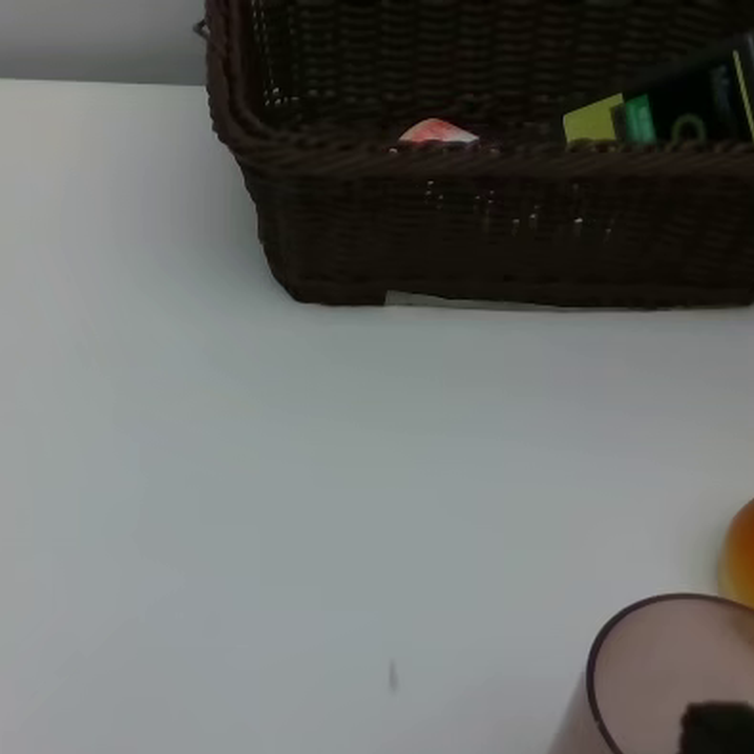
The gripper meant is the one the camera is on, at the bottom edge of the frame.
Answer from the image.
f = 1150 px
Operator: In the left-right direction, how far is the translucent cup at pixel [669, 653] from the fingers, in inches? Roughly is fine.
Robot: It's 4 in to the right.
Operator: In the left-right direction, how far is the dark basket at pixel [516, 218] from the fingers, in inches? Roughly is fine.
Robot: It's 4 in to the right.
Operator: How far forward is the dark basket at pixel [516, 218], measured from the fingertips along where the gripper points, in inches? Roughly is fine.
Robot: Something like 16 in.
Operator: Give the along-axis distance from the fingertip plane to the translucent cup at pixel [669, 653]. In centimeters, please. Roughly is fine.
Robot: 19 cm from the fingertips.
